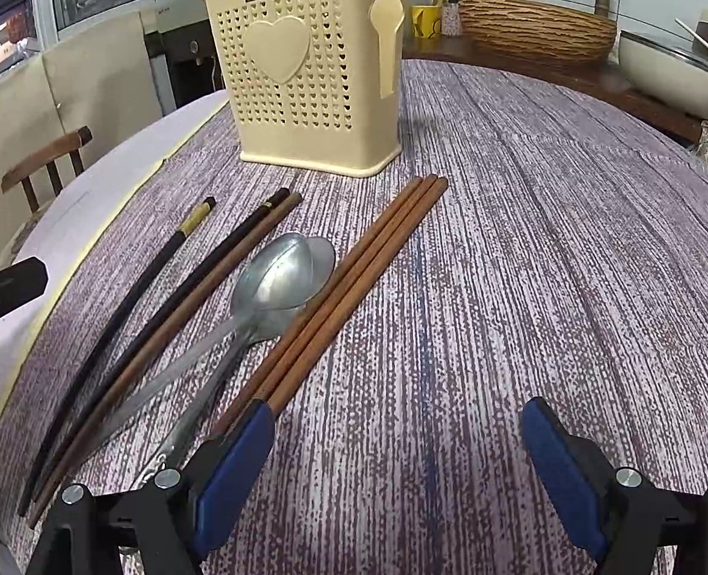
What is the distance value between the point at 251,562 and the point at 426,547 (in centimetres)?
5.8

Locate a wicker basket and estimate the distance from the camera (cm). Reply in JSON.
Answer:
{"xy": [535, 29], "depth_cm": 53.0}

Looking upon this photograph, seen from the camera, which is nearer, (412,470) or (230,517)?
(230,517)

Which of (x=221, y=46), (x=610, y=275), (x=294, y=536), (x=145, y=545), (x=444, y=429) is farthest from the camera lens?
(x=221, y=46)

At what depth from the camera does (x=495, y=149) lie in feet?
0.90

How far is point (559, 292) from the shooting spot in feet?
0.53

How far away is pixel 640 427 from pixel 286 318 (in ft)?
0.52

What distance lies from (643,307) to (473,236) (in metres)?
0.10

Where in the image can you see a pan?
(691, 72)

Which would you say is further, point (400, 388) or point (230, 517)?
point (400, 388)

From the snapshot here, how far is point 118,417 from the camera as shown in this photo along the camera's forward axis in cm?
13.5

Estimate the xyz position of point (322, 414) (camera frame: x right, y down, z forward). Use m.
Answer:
(-0.013, 0.047, 0.132)

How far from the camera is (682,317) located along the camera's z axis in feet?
0.45

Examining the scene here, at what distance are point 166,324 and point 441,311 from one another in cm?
13.1

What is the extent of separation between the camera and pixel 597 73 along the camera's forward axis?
1.897 feet

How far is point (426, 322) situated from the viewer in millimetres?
158

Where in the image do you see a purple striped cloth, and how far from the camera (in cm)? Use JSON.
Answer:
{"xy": [547, 251], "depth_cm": 18.3}

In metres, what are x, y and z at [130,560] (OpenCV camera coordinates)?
(-0.088, 0.099, 0.091)

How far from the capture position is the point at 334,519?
0.10 metres

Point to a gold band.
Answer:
(198,216)

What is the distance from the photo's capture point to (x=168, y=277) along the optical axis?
19.8 cm
